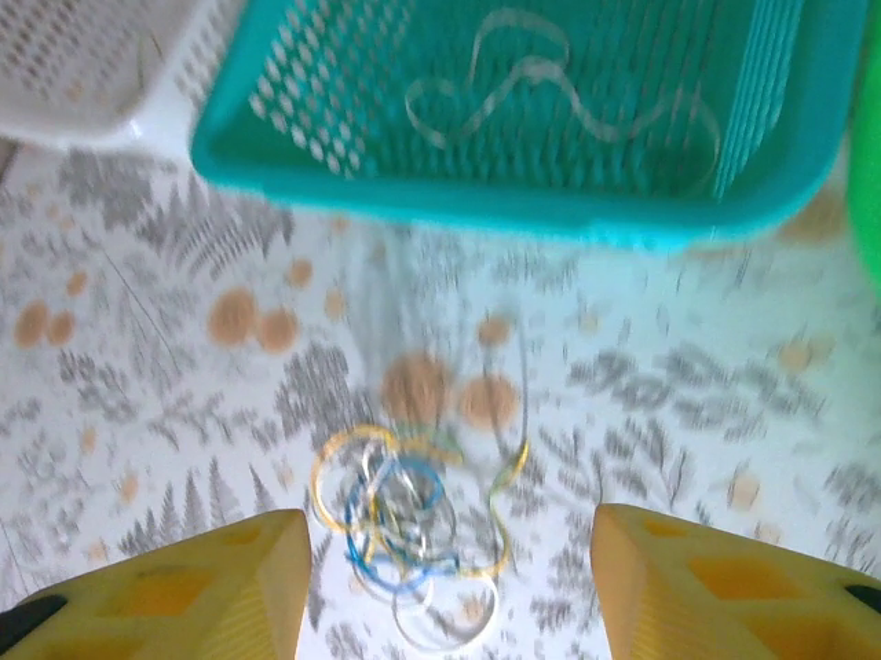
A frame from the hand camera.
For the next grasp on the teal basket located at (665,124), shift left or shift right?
Right
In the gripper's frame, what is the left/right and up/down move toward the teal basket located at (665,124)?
Right 4.5 in, up 2.0 in
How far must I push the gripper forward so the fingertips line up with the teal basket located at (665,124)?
Approx. 8.8 in
